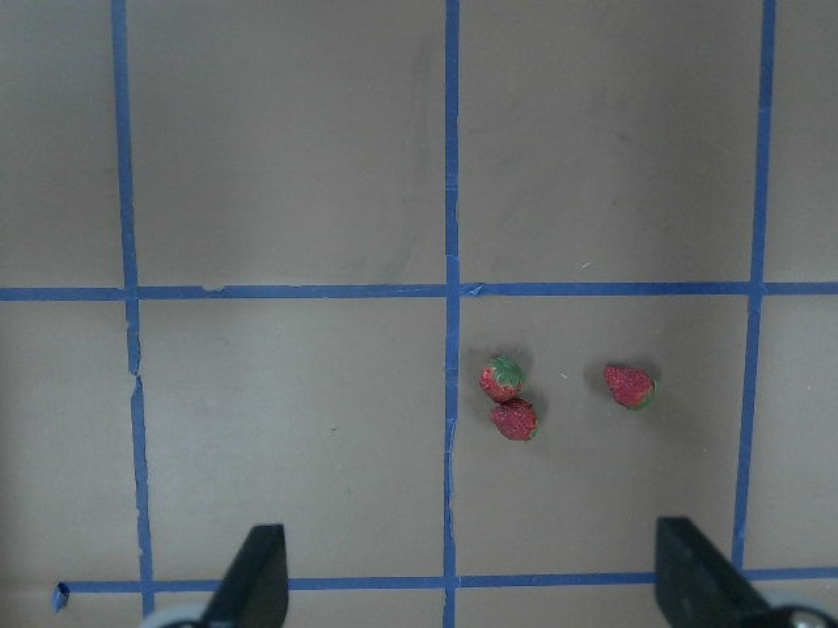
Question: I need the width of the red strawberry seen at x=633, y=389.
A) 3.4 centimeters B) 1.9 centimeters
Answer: A) 3.4 centimeters

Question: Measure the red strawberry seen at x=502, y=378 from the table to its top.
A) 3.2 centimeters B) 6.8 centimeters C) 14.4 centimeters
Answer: A) 3.2 centimeters

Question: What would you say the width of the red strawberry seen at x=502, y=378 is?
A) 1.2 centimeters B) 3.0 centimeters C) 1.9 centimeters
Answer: B) 3.0 centimeters

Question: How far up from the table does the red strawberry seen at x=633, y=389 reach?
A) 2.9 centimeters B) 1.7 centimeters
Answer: A) 2.9 centimeters

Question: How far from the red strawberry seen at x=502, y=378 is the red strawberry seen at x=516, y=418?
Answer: 3.3 centimeters

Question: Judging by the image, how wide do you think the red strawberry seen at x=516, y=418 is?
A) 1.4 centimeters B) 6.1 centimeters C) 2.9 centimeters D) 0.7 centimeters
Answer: C) 2.9 centimeters

